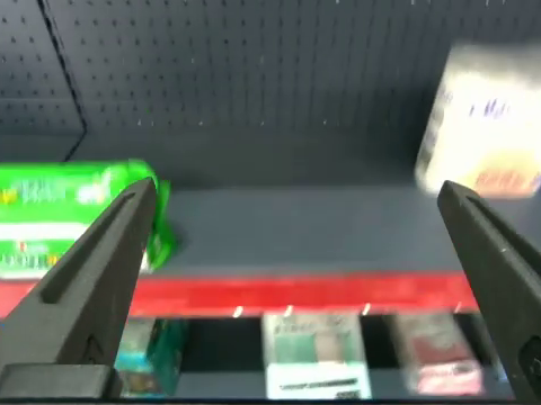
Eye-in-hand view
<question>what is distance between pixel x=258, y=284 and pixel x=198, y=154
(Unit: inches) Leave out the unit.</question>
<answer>9.8</answer>
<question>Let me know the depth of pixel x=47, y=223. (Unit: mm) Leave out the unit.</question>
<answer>301</answer>
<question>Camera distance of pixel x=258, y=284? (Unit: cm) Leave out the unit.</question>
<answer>36.1</answer>
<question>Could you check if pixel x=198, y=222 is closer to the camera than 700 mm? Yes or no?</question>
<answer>Yes.</answer>
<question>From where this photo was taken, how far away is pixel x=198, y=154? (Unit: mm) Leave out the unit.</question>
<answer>537</answer>
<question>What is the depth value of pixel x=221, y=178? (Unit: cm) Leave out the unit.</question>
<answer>49.1</answer>
